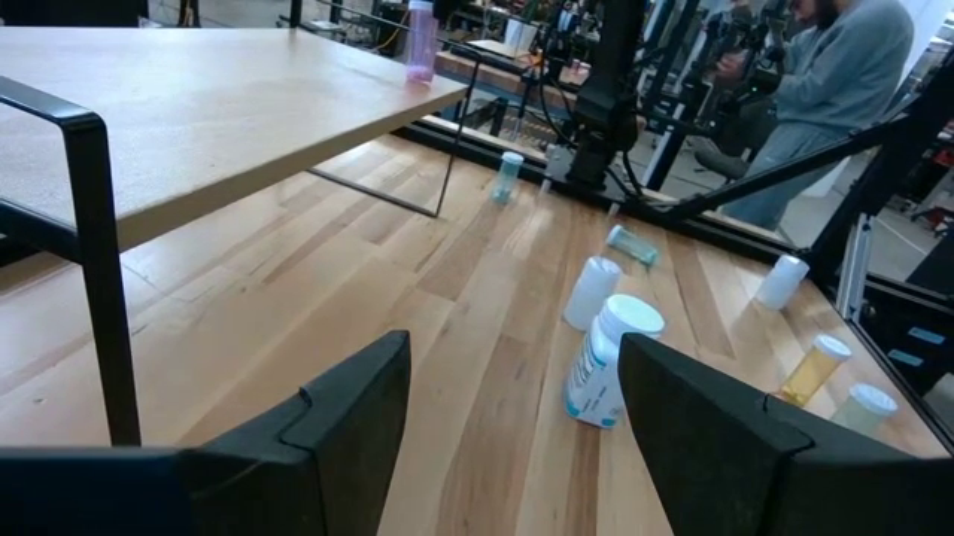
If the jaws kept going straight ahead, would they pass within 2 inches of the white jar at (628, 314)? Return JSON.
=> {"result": false}
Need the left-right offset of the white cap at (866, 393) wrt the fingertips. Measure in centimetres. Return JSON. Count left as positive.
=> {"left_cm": -26.8}
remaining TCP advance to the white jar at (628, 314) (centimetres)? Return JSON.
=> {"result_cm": 18.3}
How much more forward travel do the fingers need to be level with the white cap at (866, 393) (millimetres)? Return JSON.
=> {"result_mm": 199}
